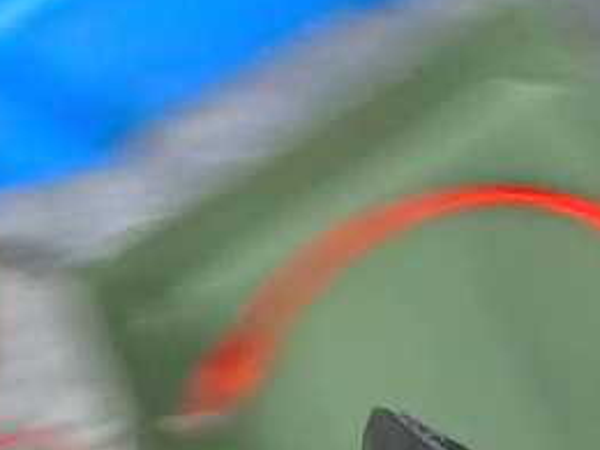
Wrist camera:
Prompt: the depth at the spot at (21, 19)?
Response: 29.5 cm

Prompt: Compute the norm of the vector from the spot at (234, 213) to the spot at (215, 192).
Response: 2.0 cm

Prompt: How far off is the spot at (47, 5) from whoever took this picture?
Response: 29.6 cm

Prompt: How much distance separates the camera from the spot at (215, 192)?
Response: 31.6 cm

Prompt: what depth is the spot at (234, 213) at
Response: 33.4 cm

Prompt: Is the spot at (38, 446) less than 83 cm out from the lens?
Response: Yes

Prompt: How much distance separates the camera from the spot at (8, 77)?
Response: 32.0 cm

